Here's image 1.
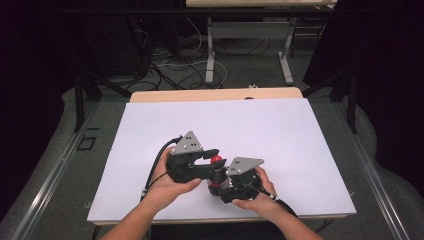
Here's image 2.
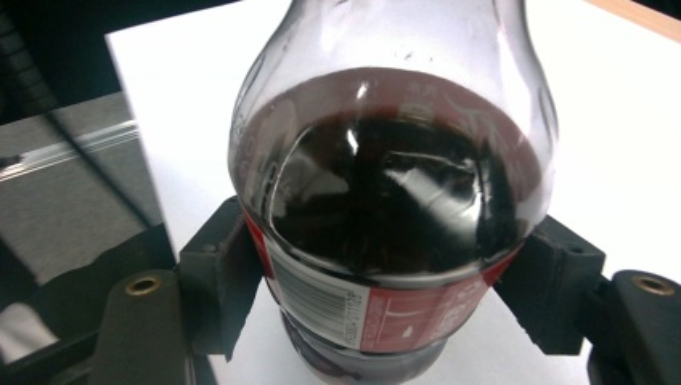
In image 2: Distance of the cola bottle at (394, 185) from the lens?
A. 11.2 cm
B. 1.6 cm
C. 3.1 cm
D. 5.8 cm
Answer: D
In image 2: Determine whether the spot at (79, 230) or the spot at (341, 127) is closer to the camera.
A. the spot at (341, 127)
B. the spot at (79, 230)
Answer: A
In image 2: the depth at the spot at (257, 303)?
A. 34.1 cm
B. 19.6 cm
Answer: B
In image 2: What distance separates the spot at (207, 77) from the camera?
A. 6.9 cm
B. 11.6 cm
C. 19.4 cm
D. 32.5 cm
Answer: D
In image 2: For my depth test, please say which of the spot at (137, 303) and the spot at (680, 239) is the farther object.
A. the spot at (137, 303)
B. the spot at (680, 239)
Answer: B
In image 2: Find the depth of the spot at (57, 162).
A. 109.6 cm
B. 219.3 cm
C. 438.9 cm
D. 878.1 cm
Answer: A
